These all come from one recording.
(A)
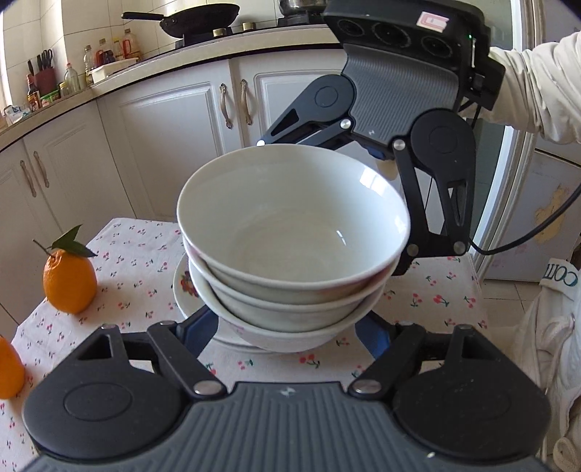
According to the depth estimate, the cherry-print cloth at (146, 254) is 34.9 cm from the camera.
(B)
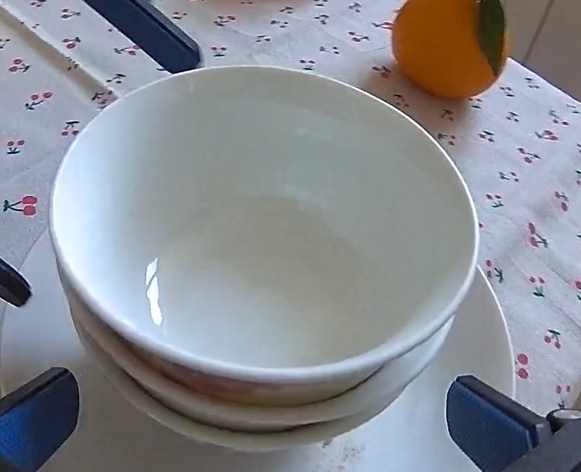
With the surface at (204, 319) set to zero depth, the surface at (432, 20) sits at 18.2 cm.
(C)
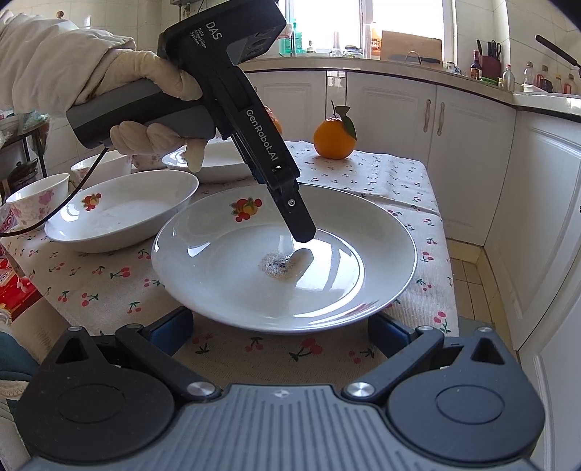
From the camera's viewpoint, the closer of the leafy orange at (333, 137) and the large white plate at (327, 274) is the large white plate.
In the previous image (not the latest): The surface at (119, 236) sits 14.4 cm from the camera.
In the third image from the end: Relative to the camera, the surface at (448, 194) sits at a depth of 12.9 cm.
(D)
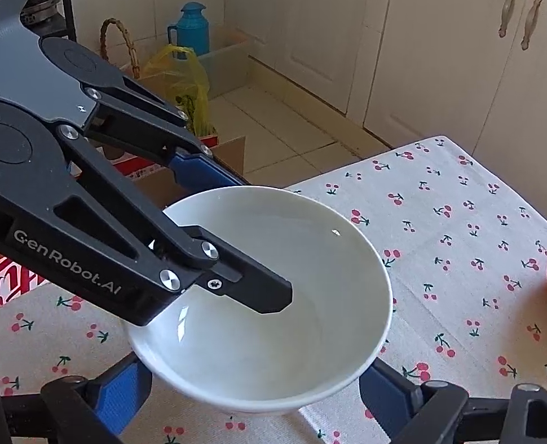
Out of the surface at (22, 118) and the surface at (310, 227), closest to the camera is the surface at (22, 118).
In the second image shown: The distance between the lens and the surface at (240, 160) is 16.7 cm.
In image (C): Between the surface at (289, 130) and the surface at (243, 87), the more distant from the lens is the surface at (289, 130).
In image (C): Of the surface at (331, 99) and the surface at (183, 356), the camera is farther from the surface at (331, 99).
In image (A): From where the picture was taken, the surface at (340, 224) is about 15.9 cm away.
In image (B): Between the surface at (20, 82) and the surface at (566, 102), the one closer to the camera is the surface at (20, 82).
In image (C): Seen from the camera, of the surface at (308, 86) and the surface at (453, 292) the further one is the surface at (308, 86).
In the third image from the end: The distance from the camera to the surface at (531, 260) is 29.8 cm.
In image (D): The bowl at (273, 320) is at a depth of 17.2 cm.
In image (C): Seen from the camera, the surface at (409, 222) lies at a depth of 27.2 cm.
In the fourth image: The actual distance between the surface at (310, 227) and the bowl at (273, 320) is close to 4.3 cm.
